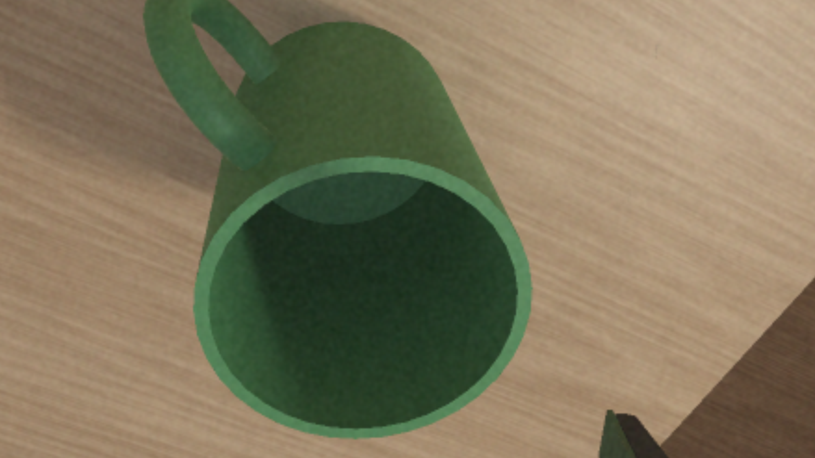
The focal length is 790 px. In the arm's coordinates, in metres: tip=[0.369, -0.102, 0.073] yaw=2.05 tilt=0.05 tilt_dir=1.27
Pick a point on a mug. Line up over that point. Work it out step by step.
Mug: pixel (348, 253)
Where the gripper would land: (285, 97)
Offset right in the image: about 0.018 m
Offset up in the image: about -0.044 m
Image right, in the arm's axes = (cos(yaw), sin(yaw)) = (cos(2.05), sin(2.05)) = (-0.461, 0.887)
Image up, in the arm's axes = (-sin(yaw), cos(yaw)) = (-0.887, -0.461)
Move = offset right * image right + offset up * image up = 0.018 * (-0.461, 0.887) + (-0.044) * (-0.887, -0.461) = (0.031, 0.036) m
Target = tip + move = (0.369, -0.102) + (0.031, 0.036) = (0.400, -0.066) m
Distance to move = sqrt(0.031^2 + 0.036^2) = 0.048 m
Lined up before moving (within 0.02 m)? 0.048 >= 0.02, so no
